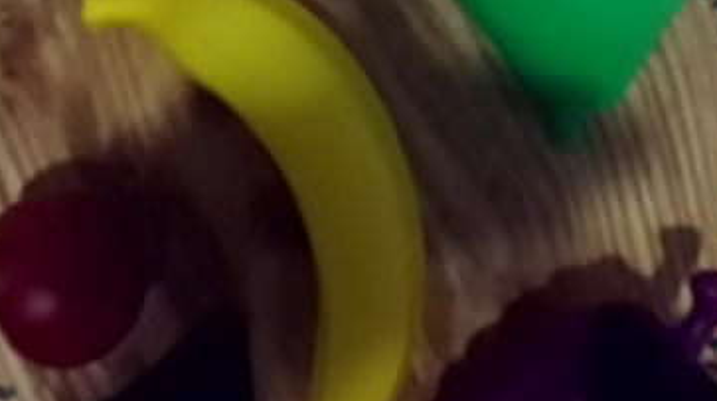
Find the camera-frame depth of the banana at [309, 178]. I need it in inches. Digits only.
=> 7.5
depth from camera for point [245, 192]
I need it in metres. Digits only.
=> 0.223
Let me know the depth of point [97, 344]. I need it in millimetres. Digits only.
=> 191
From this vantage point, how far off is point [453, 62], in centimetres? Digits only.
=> 22.0
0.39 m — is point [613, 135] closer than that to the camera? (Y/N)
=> Y
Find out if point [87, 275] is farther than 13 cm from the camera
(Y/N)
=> Y
